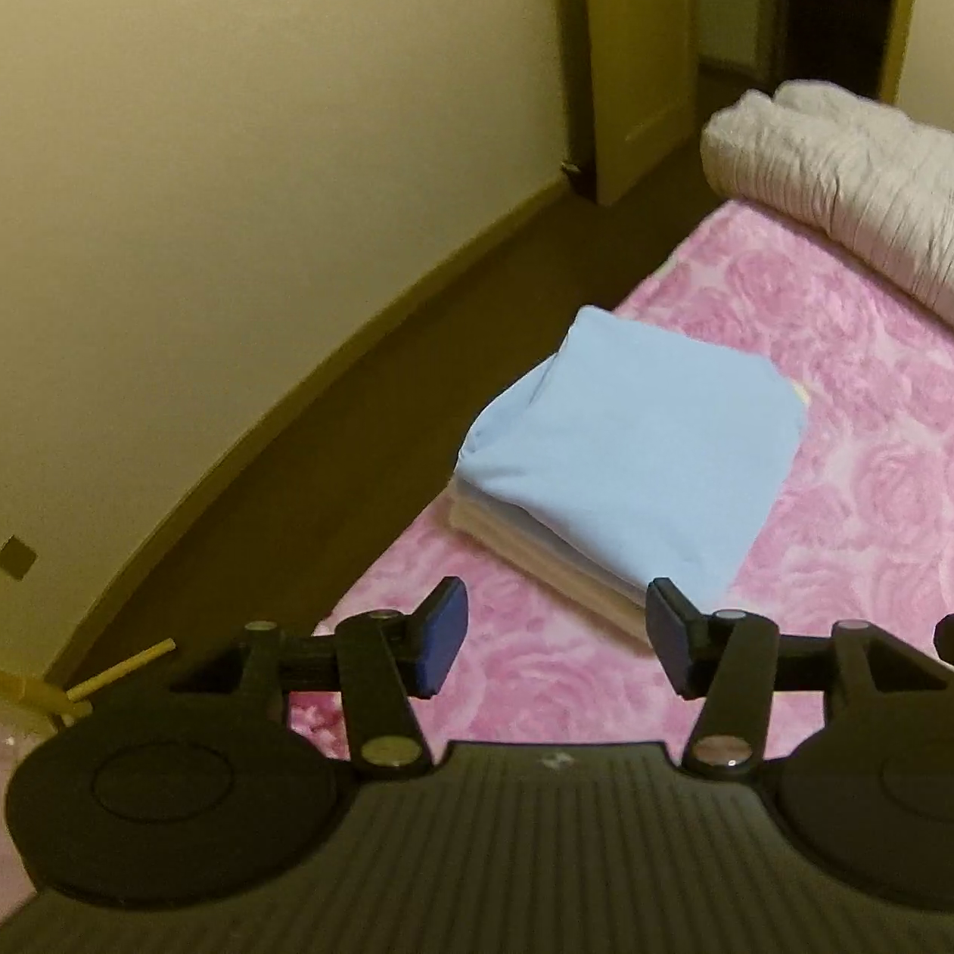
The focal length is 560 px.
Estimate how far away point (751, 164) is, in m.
0.717
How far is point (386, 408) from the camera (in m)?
1.237
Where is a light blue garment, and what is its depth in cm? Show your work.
Position in the image: (650, 446)
Endpoints: (533, 369), (766, 518)
Size in the image = √((766 - 533)² + (518 - 369)²) = 277 px
True size ≈ 23.0 cm
Depth = focal length × true size / size in the image = 560 × 23.0 / 277 = 46.5 cm
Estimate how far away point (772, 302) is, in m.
0.652
